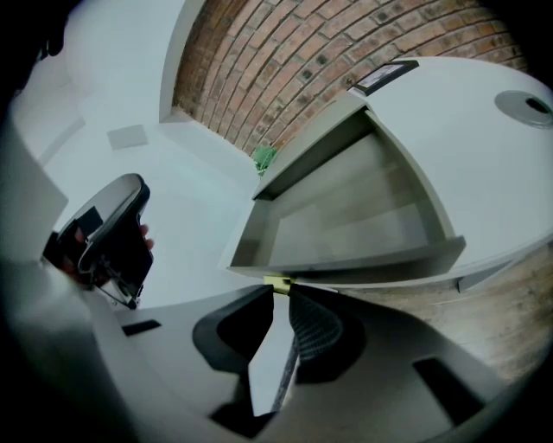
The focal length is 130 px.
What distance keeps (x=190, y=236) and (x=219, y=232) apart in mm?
145

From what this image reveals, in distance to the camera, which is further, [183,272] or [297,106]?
[183,272]

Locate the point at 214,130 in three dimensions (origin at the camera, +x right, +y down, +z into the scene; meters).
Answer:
(-0.380, -0.505, 0.605)

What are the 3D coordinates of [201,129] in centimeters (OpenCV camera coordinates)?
(-45.1, -50.8, 58.0)

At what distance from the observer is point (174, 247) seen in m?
0.499

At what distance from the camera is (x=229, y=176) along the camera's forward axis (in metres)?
0.624

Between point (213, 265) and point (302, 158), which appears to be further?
point (213, 265)

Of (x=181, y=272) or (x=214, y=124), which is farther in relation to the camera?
(x=214, y=124)

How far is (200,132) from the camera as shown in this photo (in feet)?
1.874

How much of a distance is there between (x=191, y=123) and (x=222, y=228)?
24.99 inches

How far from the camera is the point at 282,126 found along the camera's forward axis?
20.93 inches

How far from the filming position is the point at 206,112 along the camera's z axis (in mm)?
517

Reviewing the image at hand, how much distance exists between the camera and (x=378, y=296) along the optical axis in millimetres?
533

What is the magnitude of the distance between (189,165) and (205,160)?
120 mm

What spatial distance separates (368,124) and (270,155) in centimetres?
50.8

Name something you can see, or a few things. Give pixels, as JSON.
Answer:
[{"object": "small brass knob", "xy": [276, 283]}]

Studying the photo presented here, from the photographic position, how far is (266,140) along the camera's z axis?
609 mm

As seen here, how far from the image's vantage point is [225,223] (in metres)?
0.677
